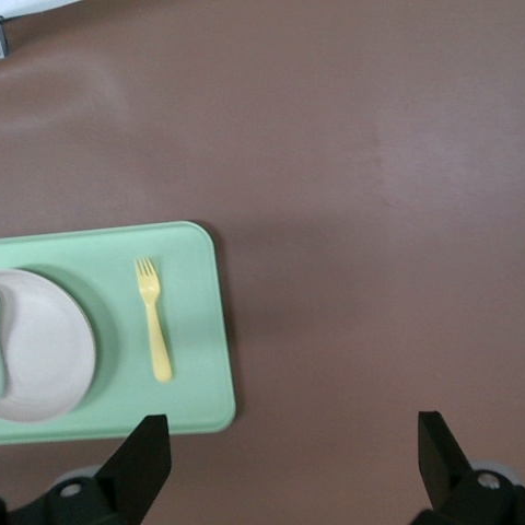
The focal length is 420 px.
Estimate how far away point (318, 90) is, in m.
0.469
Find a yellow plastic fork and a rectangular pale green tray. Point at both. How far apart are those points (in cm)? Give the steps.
Yellow plastic fork: pixel (148, 279), depth ≈ 51.2 cm
Rectangular pale green tray: pixel (90, 263), depth ≈ 51.5 cm
Offset across the image ≈ 7.5 cm
Depth offset = 51.5 − 51.2 = 0.3 cm
Total distance = √(offset across the image² + depth offset²) = √(7.5² + 0.3²) = 7.5 cm
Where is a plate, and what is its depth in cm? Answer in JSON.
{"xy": [48, 345], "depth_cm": 53.2}
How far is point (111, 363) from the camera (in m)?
0.534
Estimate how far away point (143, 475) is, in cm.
12.7
